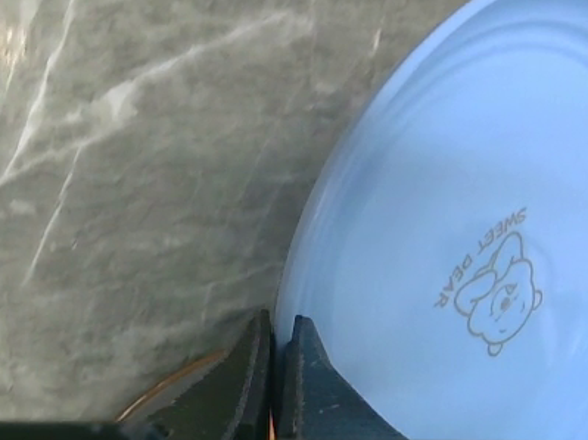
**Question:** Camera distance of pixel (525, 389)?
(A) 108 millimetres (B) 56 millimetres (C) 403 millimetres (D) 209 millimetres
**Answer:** D

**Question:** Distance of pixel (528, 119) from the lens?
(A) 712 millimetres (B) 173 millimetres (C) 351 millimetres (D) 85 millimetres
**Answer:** B

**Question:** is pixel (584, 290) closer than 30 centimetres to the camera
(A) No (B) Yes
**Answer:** B

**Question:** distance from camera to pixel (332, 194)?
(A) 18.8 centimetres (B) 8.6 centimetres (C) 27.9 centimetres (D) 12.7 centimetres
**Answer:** D

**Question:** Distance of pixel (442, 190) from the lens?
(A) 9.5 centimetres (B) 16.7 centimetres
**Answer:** B

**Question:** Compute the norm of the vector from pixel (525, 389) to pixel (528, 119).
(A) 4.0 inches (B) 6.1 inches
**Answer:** A

